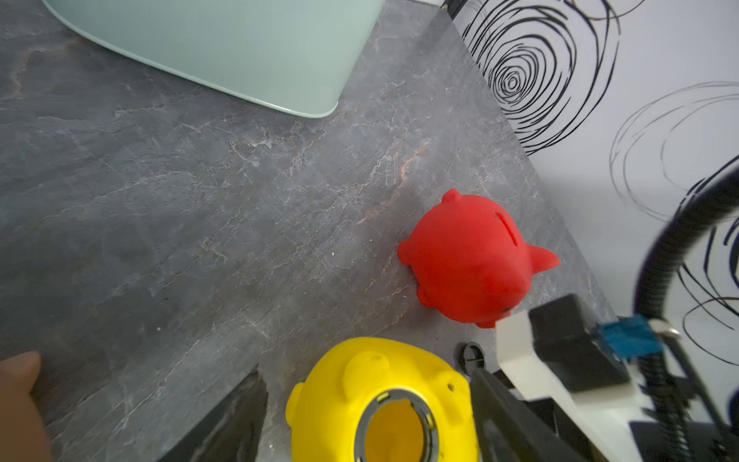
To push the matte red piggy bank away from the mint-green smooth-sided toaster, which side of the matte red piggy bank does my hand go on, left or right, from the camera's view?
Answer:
left
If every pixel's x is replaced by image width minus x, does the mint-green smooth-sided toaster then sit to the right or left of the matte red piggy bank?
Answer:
right
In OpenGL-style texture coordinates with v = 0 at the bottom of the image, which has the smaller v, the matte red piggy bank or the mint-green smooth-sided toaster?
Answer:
the matte red piggy bank
